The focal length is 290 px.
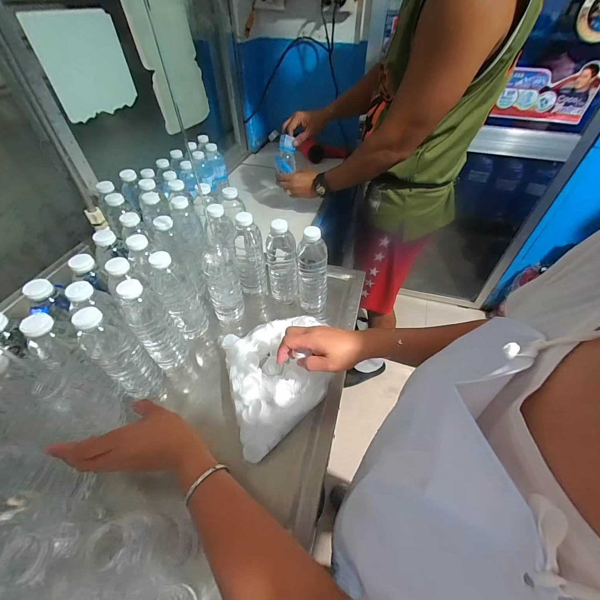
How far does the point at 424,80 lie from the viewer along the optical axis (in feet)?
1.839

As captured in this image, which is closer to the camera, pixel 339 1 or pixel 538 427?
pixel 538 427

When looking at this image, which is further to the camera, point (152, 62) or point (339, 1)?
point (339, 1)

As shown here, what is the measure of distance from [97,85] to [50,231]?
1.106 ft

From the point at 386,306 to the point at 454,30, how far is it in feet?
2.623

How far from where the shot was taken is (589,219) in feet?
3.970

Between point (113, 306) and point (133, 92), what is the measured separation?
59.5cm

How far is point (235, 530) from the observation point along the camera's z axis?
0.912 feet

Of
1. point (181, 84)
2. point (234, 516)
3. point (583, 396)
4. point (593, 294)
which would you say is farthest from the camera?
point (181, 84)

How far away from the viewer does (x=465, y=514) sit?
0.552 feet

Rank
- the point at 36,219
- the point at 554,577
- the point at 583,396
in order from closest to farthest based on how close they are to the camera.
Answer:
the point at 554,577, the point at 583,396, the point at 36,219

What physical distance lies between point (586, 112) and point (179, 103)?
1416mm

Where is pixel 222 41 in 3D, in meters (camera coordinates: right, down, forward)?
(-0.289, -0.976, 1.060)

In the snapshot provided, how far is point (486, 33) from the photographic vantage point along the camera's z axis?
511 mm

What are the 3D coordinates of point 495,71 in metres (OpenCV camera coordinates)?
(0.400, -0.465, 0.545)

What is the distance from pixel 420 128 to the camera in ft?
2.050

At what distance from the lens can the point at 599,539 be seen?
12.8cm

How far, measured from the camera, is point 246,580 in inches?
9.89

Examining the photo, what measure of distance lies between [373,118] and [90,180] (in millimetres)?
714

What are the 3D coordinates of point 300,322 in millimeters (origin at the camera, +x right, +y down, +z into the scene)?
(4, 40, 545)

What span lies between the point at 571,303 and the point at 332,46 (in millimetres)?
1282

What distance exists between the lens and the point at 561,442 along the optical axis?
0.162m

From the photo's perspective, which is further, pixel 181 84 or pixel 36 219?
pixel 181 84
